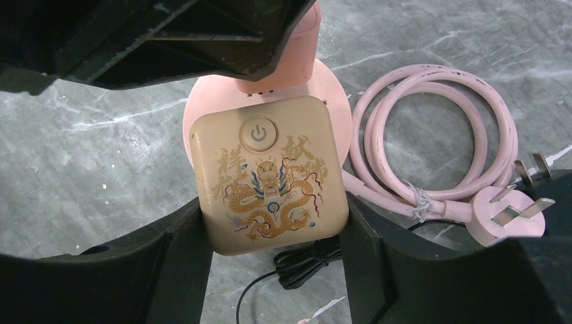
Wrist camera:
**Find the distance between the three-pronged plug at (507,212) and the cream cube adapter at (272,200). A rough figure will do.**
141 mm.

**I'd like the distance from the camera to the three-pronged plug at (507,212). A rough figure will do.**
164 mm.

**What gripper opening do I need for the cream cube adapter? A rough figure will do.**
55 mm.

